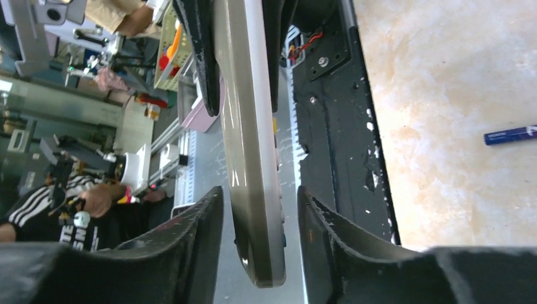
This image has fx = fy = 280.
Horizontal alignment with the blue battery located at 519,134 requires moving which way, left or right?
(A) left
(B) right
(B) right
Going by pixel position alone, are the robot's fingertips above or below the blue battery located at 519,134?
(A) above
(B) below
(B) below
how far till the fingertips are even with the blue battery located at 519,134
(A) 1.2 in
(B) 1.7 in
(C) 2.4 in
(C) 2.4 in
